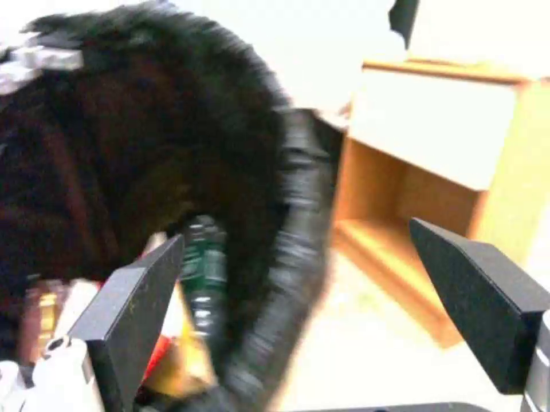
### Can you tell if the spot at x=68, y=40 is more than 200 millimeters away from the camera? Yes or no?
yes

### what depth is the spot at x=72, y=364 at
66 millimeters

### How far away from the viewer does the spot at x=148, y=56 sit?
264 millimeters

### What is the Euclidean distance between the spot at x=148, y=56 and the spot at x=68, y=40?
63 millimeters

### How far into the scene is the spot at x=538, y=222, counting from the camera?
707 millimeters

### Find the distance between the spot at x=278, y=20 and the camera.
660 millimeters

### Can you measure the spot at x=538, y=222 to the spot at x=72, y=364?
958 millimeters

